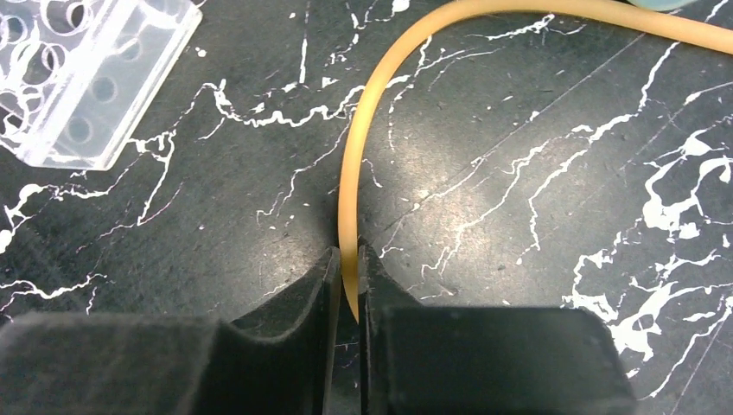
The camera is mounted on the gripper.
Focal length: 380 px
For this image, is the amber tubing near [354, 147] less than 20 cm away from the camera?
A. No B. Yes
B.
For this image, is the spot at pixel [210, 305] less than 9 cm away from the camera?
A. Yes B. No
B.
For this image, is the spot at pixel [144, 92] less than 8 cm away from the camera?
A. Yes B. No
B.
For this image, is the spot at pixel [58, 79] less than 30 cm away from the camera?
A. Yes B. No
A.
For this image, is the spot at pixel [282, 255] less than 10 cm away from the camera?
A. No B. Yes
A.
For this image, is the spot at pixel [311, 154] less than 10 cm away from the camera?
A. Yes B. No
B.
